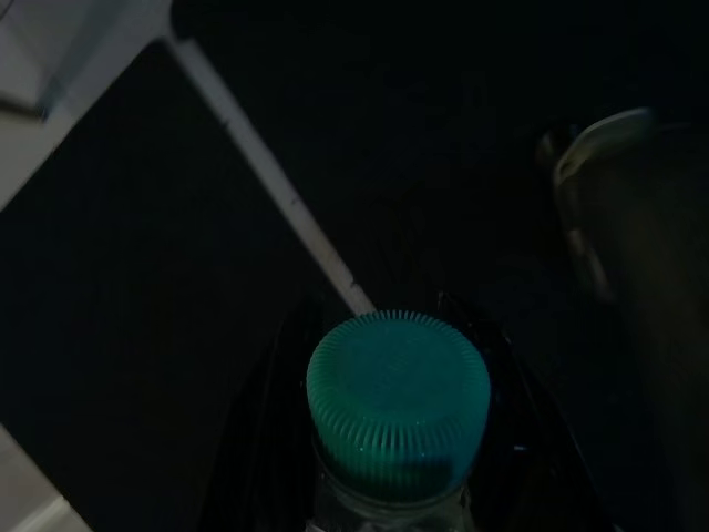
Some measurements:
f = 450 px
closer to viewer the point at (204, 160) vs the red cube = not in view
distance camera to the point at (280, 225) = 41.0 cm
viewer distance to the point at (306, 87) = 37.4 cm
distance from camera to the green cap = 6.4 cm
